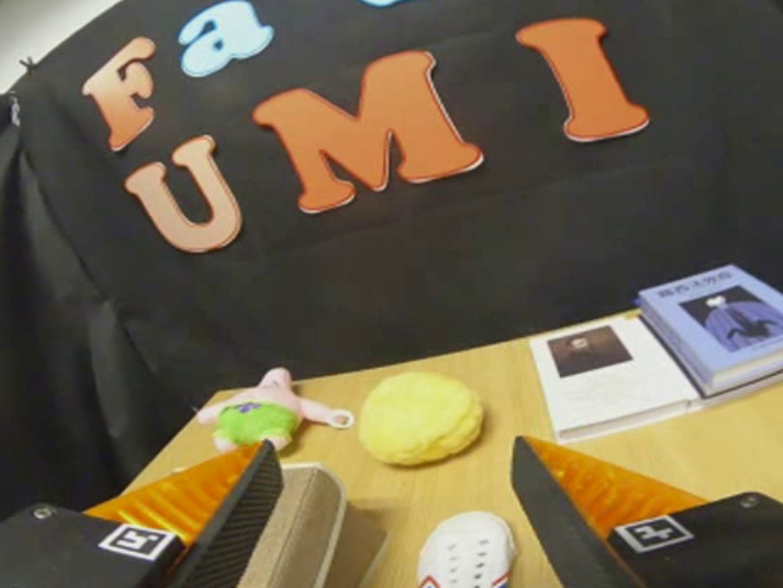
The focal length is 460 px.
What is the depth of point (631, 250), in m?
0.783
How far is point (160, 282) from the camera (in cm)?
100.5
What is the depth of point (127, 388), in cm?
105.7
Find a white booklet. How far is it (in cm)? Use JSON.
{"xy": [620, 388], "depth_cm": 50.6}
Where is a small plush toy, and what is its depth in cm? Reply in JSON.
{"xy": [261, 415], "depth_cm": 63.5}
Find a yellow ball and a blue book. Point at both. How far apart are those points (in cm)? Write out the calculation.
Yellow ball: pixel (421, 406), depth ~ 51.0 cm
Blue book: pixel (732, 325), depth ~ 44.2 cm
Gap across the image ~ 39.2 cm
Depth gap = 51.0 - 44.2 = 6.8 cm
Total distance = sqrt(gap across the image**2 + depth gap**2) = sqrt(39.2**2 + 6.8**2) = 39.8 cm
